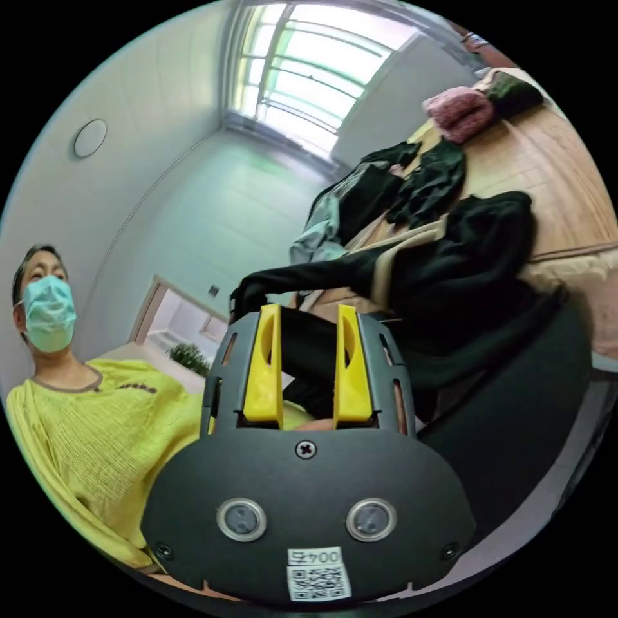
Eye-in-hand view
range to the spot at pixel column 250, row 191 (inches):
95.1
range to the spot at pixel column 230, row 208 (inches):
92.4
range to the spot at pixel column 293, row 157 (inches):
100.4
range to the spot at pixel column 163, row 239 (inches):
82.9
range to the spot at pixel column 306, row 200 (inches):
103.2
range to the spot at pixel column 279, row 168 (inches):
98.9
